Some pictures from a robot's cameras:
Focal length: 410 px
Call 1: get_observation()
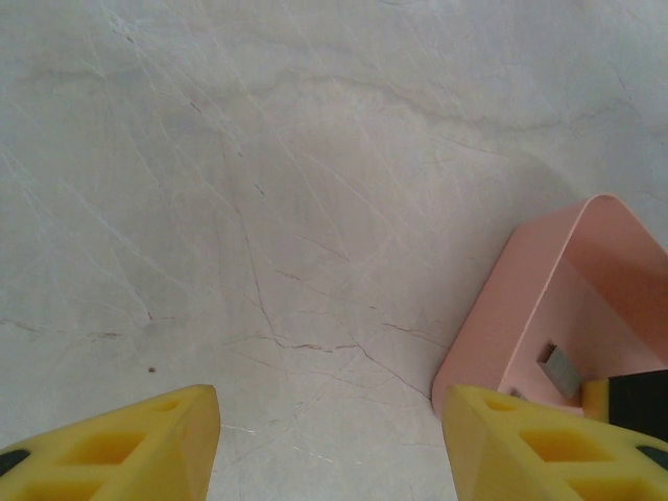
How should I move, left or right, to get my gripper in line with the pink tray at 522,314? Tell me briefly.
Going by the photo, right.
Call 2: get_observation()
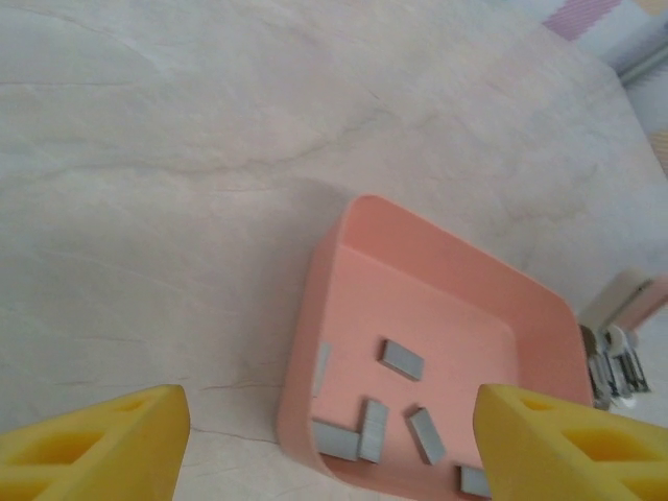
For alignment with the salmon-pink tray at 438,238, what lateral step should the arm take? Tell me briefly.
61 mm to the right, more or less.
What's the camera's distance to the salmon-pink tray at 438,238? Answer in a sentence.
It's 227 mm away.
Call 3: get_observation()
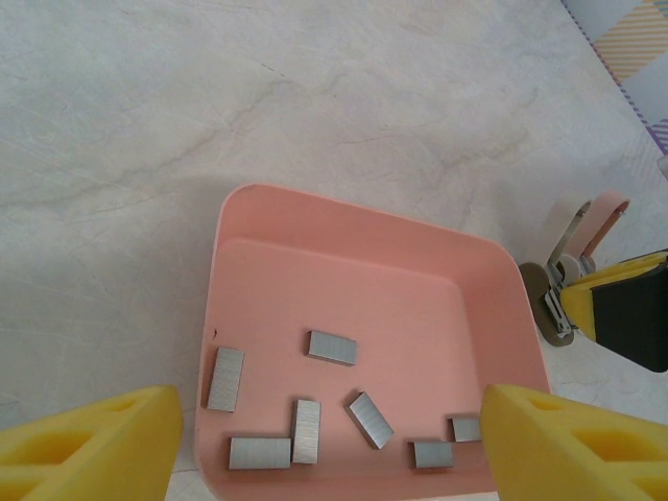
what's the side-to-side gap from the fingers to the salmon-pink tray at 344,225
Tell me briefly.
9 mm to the right.
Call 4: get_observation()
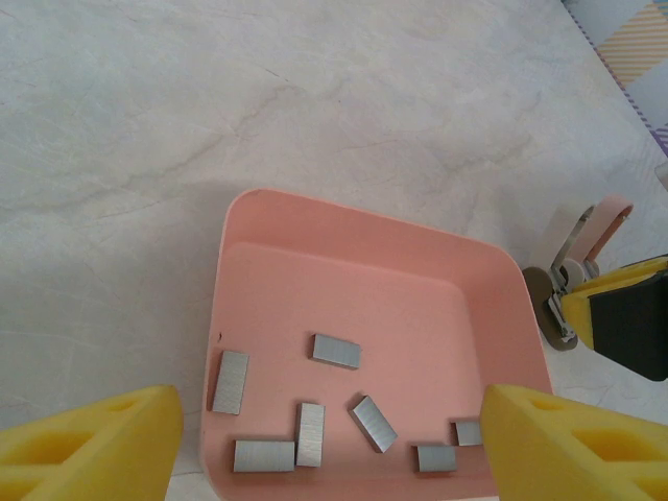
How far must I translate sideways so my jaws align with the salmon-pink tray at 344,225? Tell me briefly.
Roughly 8 mm to the right.
